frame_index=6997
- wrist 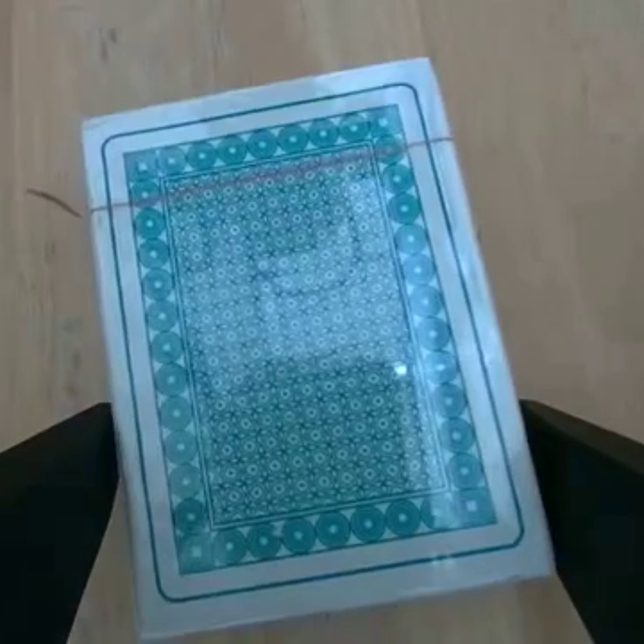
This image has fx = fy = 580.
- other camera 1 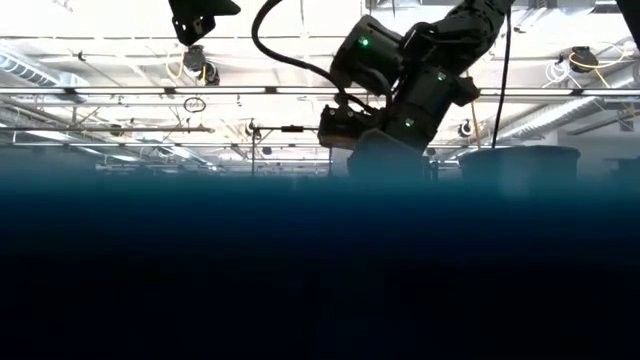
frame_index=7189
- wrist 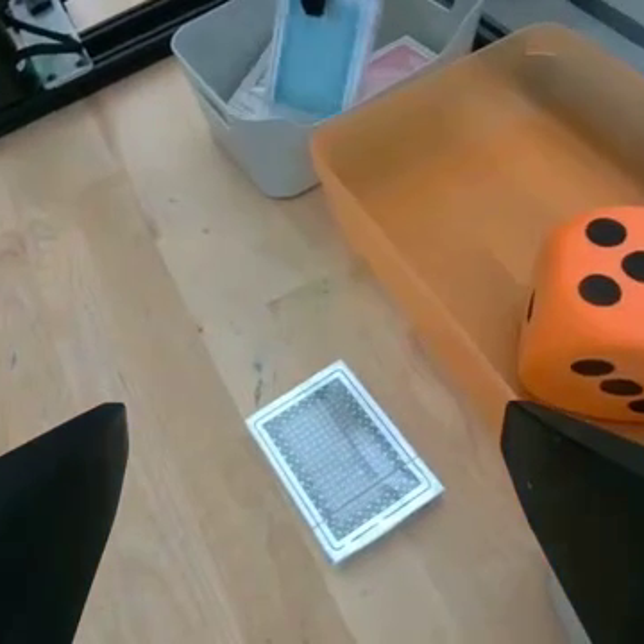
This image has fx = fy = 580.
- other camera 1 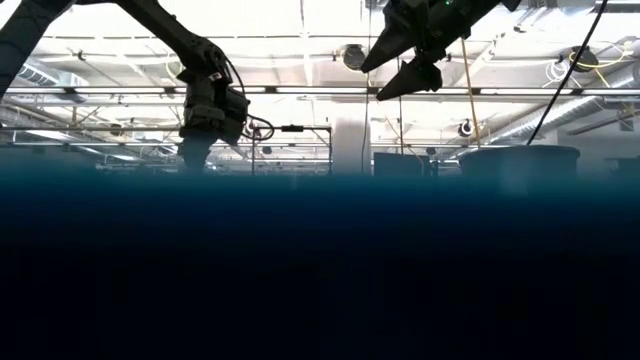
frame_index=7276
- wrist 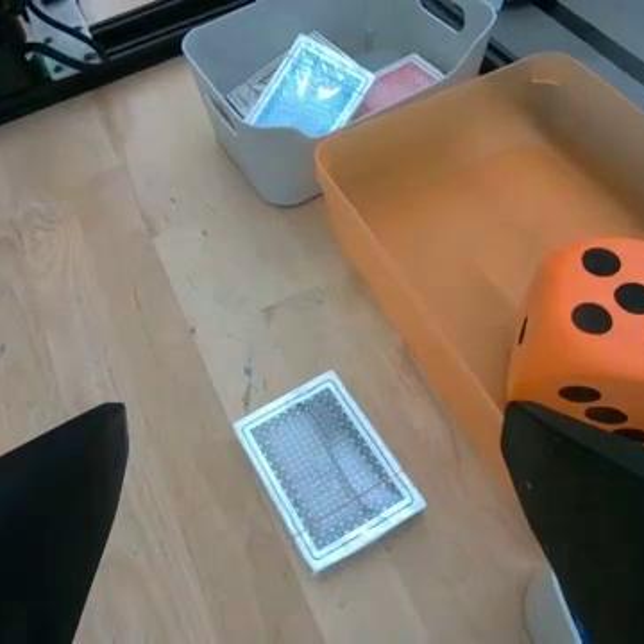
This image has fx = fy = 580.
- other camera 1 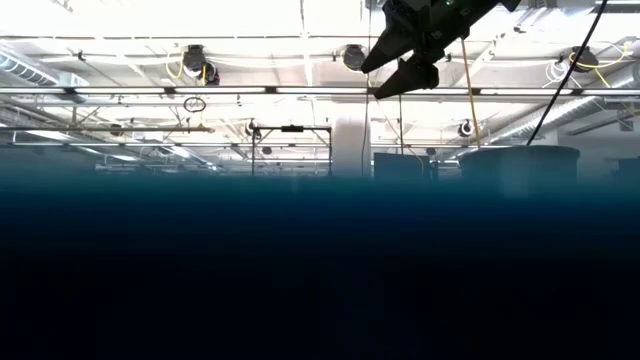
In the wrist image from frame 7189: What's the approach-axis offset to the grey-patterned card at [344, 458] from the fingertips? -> 163 mm.
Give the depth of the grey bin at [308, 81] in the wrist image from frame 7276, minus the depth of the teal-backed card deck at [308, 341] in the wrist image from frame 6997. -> 322 mm.
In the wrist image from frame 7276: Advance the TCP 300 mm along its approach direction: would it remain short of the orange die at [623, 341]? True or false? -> False.
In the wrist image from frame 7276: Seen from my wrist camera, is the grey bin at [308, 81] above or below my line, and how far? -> 74 mm up.
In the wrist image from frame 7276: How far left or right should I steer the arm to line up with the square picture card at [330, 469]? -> 27 mm to the right.
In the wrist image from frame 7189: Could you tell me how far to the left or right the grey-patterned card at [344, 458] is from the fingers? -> 34 mm to the right.
